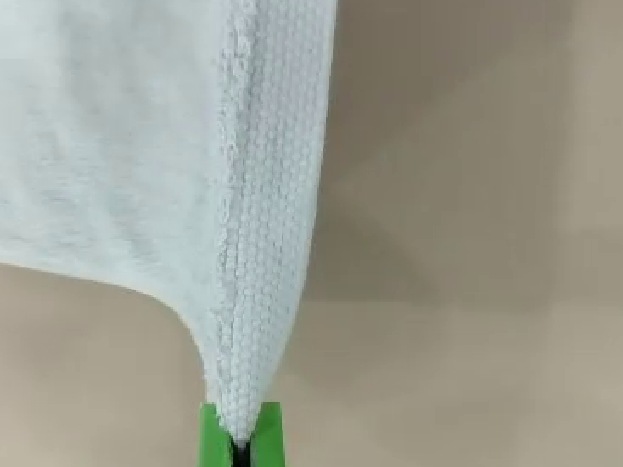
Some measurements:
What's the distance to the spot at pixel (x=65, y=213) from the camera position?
Approx. 256 millimetres

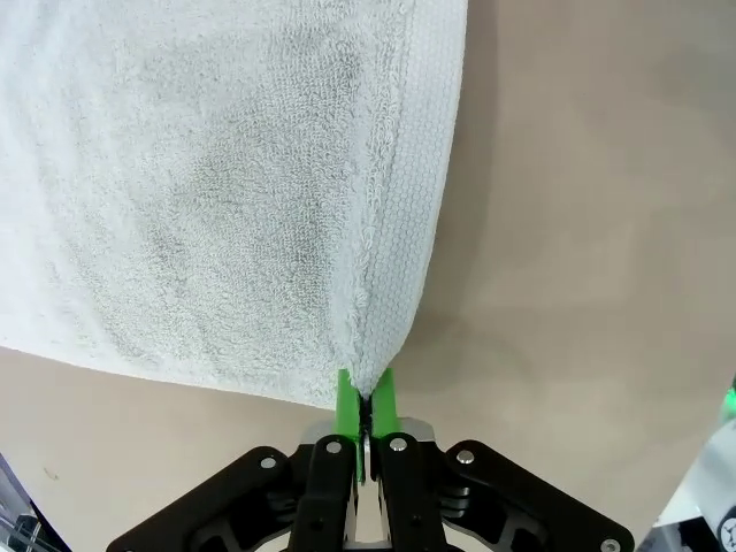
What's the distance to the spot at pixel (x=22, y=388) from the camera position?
Approx. 230 millimetres

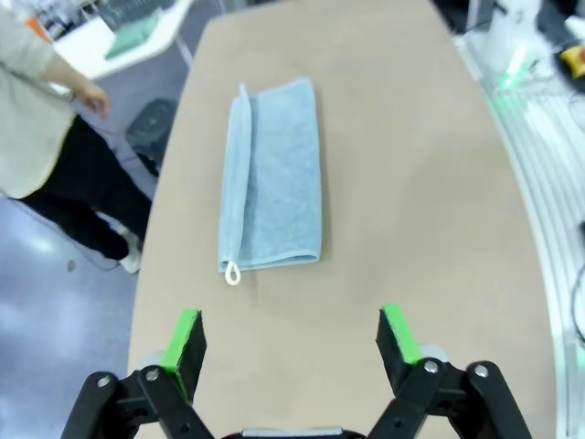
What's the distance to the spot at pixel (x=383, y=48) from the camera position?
Approx. 592 millimetres

